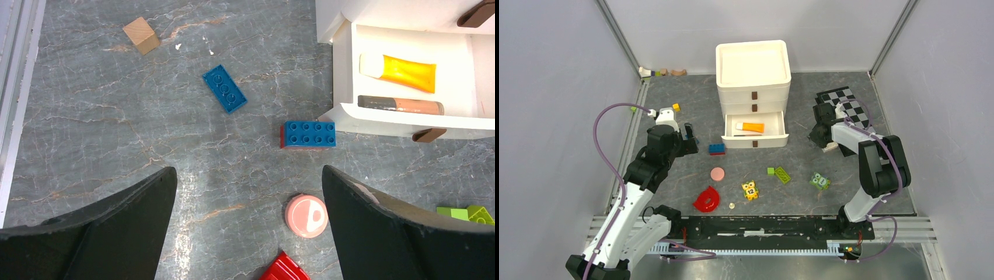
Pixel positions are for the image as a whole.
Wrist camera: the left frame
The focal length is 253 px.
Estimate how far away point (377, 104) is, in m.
0.331
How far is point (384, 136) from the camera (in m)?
0.369
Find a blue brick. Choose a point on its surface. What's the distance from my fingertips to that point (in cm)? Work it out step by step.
Where the fingertips would meet: at (247, 172), depth ≈ 14.9 cm
Blue brick: at (308, 134), depth ≈ 31.8 cm
Ahead = object depth − fingertip depth = 31.8 − 14.9 = 16.9 cm
Right of the fingertips ≈ 7.4 cm
Down from the fingertips ≈ -2.7 cm
Distance = √(ahead² + right² + down²) = √(16.9² + 7.4² + (-2.7)²) = 18.6 cm
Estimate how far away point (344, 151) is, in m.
0.359
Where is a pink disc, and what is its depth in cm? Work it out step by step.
Location: (305, 216)
Edges: (299, 235), (314, 196)
Size in pixels = √((314 − 299)² + (235 − 196)²) = 42 px
Physical size ≈ 5.3 cm
Depth = focal length × physical size ÷ size in pixels = 253 × 5.3 ÷ 42 = 31.9 cm
